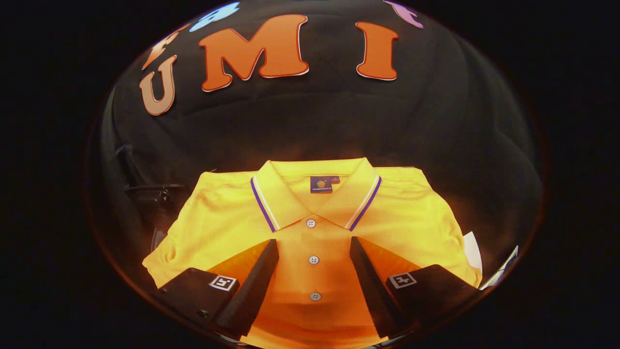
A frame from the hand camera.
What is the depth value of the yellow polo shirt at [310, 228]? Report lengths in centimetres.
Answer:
Roughly 17.9 centimetres from the viewpoint.
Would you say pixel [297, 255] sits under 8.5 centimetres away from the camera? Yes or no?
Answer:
No
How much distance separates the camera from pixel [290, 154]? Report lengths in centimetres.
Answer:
About 64.2 centimetres from the camera.
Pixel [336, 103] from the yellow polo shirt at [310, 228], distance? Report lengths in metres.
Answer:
That's roughly 0.496 metres.
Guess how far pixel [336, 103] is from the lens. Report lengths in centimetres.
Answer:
Approximately 49.3 centimetres.
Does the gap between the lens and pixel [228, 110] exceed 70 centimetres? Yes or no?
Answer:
No
